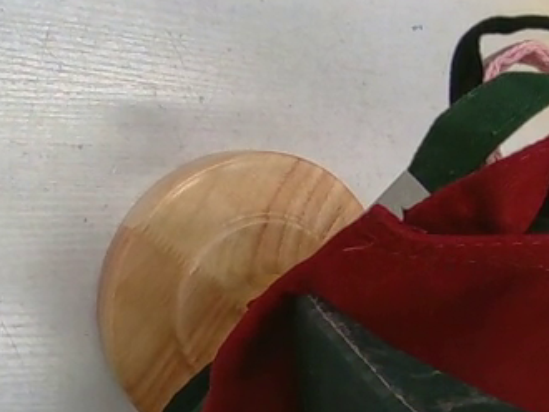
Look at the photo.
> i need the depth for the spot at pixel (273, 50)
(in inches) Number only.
13.4
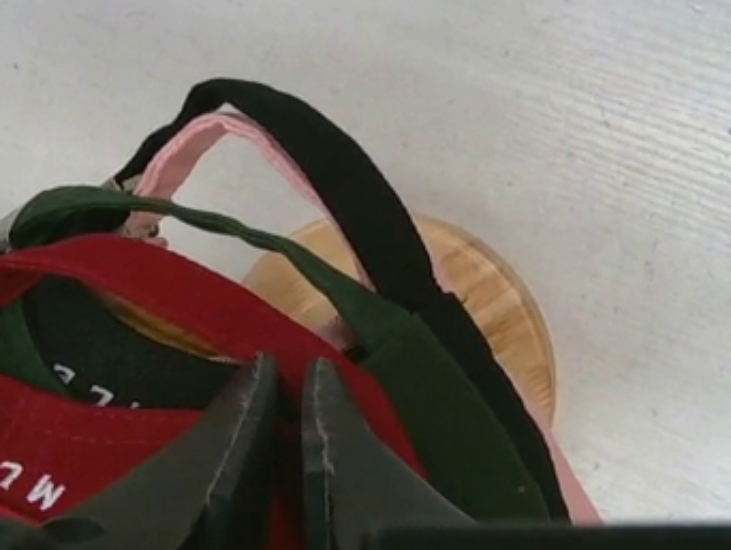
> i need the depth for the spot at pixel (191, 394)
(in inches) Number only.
6.3
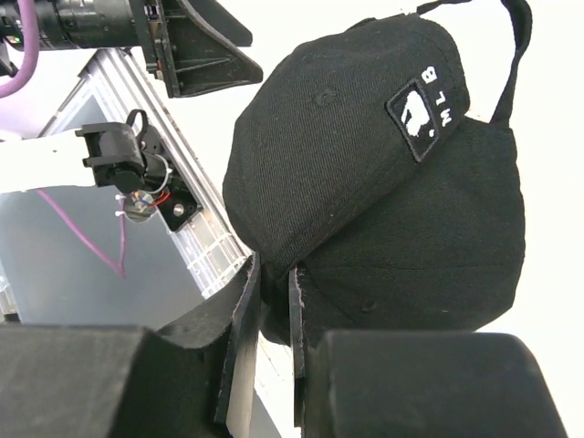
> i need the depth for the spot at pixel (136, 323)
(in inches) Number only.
24.2
